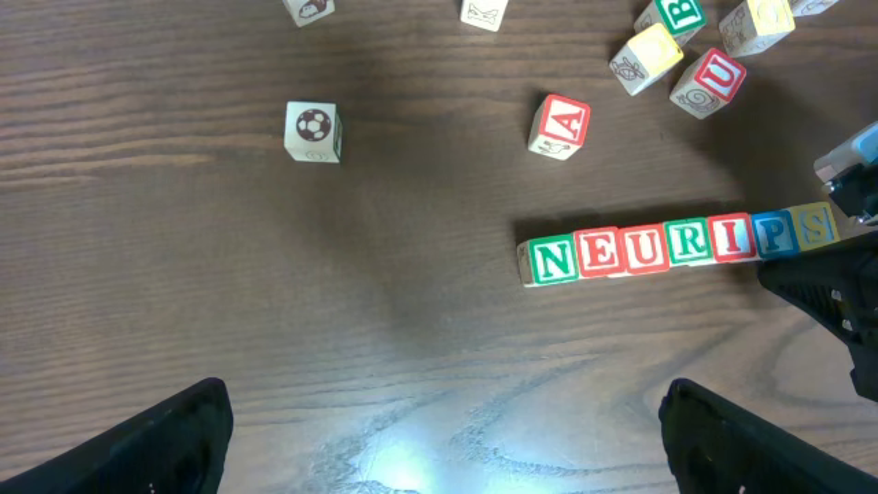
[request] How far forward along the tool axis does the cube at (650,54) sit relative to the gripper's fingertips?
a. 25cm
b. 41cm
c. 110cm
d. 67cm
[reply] a
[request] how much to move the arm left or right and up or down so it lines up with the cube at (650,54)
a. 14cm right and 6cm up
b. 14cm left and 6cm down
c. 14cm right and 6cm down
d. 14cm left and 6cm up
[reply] a
